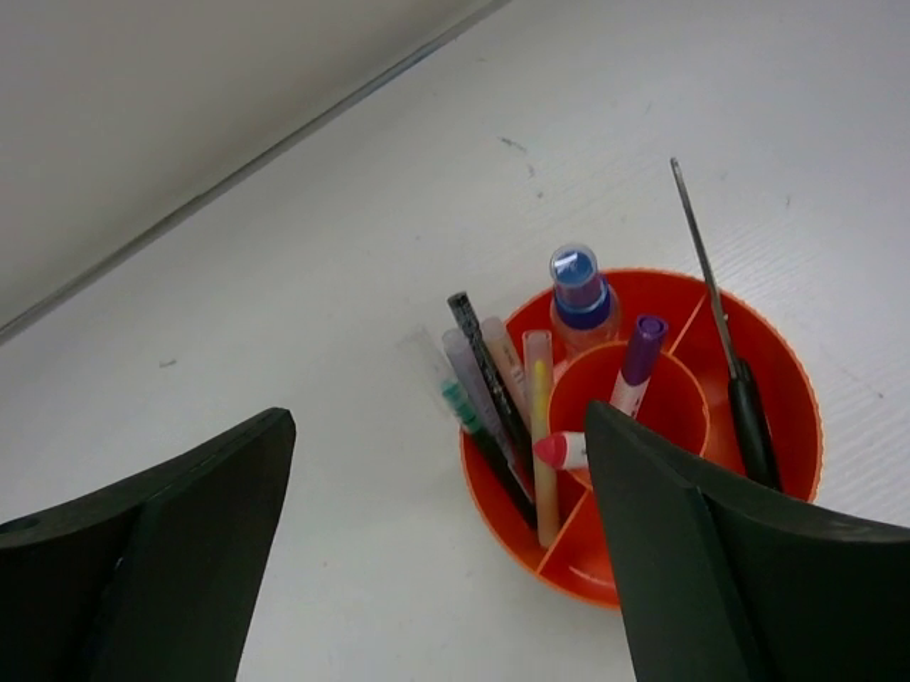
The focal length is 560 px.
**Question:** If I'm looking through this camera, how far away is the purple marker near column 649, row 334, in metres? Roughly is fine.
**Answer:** 0.21 metres.

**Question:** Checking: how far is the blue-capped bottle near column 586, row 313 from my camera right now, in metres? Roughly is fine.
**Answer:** 0.22 metres.

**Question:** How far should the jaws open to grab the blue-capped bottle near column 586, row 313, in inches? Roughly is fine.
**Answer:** 1 inch.

